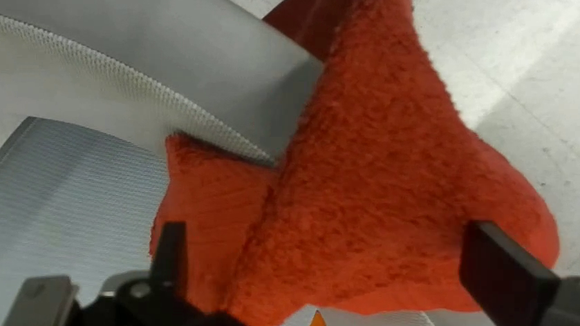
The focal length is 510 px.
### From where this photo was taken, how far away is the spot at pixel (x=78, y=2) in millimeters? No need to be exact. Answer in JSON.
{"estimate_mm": 182}

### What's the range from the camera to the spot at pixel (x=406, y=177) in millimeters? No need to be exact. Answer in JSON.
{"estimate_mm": 167}

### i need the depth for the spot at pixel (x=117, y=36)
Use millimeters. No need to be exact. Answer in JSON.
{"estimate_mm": 187}

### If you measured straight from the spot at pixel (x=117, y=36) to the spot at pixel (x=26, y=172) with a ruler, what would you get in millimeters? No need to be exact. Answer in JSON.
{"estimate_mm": 504}

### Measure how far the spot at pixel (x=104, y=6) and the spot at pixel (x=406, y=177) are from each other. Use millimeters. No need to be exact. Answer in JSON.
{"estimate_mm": 122}

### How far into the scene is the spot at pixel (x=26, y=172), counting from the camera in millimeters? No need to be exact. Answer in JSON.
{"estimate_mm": 610}

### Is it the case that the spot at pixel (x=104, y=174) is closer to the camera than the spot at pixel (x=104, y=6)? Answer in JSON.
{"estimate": false}

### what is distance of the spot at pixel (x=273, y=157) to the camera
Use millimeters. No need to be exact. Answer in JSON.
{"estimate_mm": 207}

